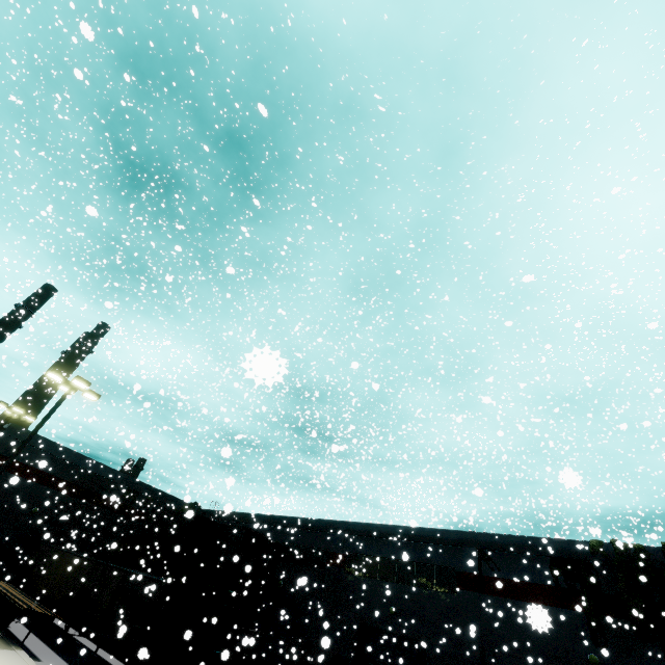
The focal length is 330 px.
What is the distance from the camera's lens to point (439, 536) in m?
24.3

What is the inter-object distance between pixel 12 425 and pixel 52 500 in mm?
7777

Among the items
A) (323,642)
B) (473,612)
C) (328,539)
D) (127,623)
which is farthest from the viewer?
(328,539)

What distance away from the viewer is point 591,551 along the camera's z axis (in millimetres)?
19266

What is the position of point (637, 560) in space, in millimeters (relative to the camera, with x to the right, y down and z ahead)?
(16509, 12347, 18000)

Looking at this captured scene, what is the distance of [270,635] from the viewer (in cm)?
2723

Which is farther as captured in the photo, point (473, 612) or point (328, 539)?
point (328, 539)

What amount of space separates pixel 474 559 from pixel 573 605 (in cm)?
540

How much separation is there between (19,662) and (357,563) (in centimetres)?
2045

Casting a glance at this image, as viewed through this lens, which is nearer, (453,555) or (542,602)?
(542,602)

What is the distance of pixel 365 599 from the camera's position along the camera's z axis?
80.9 ft

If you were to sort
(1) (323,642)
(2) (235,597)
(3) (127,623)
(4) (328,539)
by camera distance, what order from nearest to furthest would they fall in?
(1) (323,642) < (3) (127,623) < (2) (235,597) < (4) (328,539)

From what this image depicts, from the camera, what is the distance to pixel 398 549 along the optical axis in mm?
25562

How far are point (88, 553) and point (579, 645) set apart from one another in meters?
39.5

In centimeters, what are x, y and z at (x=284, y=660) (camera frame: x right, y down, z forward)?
(-370, 2508, 2544)

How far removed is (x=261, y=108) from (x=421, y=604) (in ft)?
94.8

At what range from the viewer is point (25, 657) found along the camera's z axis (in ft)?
47.1

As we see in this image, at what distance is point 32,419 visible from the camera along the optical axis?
2252 cm

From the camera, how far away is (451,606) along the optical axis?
2152cm

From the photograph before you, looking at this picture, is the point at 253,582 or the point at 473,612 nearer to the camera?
the point at 473,612

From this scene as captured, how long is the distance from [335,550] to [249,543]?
7210mm

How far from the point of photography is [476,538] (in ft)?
75.2

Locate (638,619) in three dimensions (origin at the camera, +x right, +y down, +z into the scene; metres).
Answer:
(15.54, 14.59, 16.89)
